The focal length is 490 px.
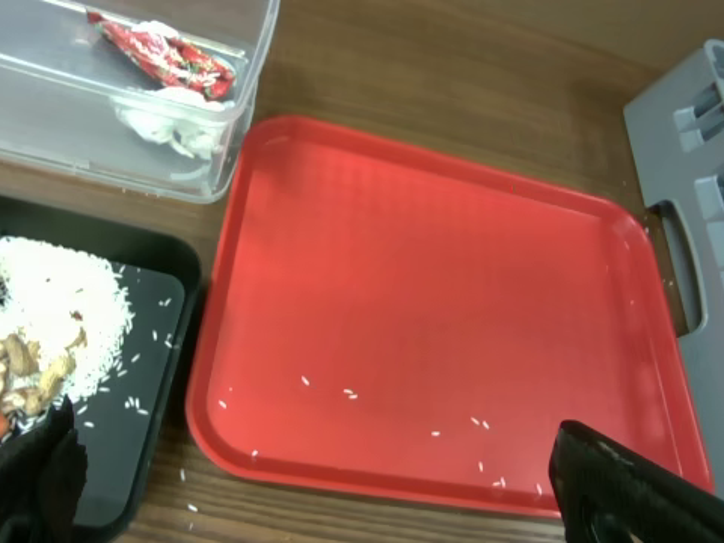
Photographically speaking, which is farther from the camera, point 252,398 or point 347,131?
point 347,131

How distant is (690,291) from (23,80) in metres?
0.57

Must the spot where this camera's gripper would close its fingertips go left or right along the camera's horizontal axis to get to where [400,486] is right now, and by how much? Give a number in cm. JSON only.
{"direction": "right", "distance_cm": 3.5}

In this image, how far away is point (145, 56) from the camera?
40.8 cm

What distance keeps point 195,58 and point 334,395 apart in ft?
1.03

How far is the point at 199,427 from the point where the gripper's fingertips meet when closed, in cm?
23.2

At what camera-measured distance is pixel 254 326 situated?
1.148ft

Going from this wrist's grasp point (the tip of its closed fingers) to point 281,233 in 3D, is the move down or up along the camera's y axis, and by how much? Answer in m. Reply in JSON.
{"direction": "up", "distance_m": 0.065}

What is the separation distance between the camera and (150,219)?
0.36 m

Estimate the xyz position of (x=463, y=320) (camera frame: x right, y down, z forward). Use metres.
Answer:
(0.082, 0.040, 0.411)

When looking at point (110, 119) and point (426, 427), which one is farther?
point (426, 427)

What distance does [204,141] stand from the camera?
37.1cm

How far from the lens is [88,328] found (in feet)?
1.02

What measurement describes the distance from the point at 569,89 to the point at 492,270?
0.993 ft

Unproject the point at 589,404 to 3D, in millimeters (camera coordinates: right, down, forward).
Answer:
(184, 109, 415)

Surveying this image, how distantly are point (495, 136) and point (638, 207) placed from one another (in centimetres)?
17.3

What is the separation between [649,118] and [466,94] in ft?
0.70

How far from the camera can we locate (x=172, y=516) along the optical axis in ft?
0.93

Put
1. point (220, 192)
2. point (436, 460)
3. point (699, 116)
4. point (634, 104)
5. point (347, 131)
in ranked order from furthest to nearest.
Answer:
point (634, 104), point (699, 116), point (347, 131), point (220, 192), point (436, 460)

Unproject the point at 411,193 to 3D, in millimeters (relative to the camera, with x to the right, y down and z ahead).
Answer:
(43, -71, 453)

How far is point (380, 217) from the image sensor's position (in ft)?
1.41

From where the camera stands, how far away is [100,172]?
1.166ft

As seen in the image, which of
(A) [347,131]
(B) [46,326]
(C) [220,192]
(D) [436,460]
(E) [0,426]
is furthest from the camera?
(A) [347,131]

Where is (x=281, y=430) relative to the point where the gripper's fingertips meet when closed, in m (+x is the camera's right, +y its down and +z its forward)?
(-0.045, 0.073, 0.230)

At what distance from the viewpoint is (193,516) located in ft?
0.94

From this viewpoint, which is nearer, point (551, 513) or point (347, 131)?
point (551, 513)

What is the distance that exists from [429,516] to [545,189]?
324mm
